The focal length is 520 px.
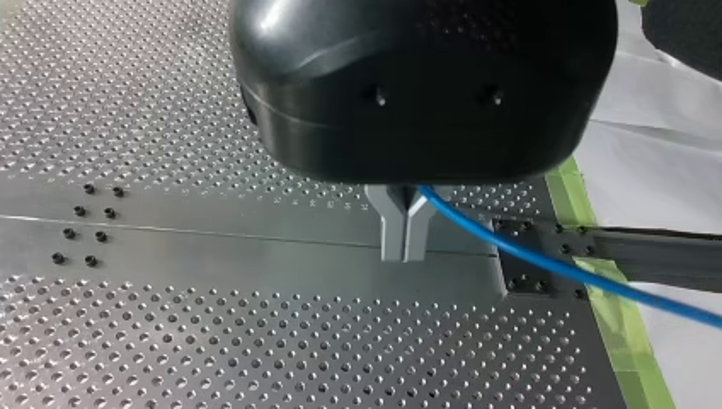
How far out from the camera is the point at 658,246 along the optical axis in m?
0.637

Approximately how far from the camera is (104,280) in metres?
0.492

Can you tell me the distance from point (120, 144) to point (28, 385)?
0.949 ft

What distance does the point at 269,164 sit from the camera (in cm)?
61.9

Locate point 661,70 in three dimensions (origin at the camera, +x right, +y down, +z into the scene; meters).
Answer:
(0.522, -0.266, 0.920)

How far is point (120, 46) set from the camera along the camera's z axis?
719mm

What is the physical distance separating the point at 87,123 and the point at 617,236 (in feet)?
2.137

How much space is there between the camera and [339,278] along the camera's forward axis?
530 millimetres

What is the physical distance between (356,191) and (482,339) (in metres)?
0.223

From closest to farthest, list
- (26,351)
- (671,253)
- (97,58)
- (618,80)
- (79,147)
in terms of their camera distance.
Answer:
(26,351), (79,147), (671,253), (97,58), (618,80)

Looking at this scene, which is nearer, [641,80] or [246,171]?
[246,171]

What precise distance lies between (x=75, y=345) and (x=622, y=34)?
1.018 metres

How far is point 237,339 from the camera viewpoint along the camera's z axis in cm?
47.5

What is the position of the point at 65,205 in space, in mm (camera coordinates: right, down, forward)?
(-312, -16, 539)

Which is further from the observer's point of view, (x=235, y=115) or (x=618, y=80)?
(x=618, y=80)

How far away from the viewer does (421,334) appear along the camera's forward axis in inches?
19.75

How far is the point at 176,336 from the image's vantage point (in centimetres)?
46.6

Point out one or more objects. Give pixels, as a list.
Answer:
- cable [552, 266]
